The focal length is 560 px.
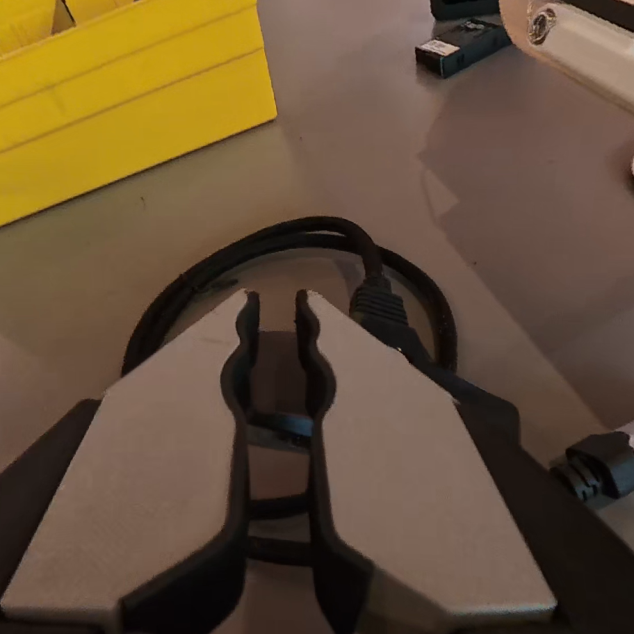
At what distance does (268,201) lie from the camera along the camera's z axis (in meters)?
0.35

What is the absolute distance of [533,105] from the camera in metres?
0.35

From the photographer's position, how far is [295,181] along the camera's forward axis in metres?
0.35

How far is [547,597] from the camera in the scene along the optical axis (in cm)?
6.6

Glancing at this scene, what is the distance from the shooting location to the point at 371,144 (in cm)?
36.4

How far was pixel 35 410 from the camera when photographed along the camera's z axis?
26.9 centimetres

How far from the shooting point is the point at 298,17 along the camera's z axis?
0.54m

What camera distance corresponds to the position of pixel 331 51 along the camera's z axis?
0.47 meters

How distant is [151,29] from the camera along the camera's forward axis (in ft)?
1.12
